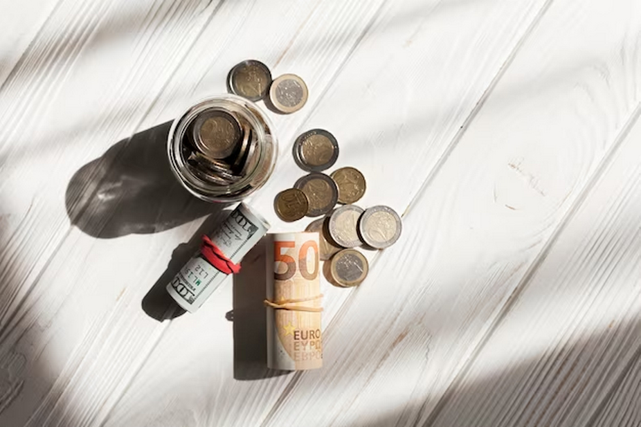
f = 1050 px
Confirm or deny: the glass jar at [257, 144] is wider than 90 millimetres.
Nope

Give me the width of the silver colored coin at [217, 133], please. Report lengths in mm.
~26 millimetres

I want to know how far the glass jar at [257, 144] is from the camera. Report lengths in mm.
~541 millimetres

Tell me how far into the scene the silver colored coin at [217, 133] sits, measured from the camera. Report lengths in mm.
~537 millimetres

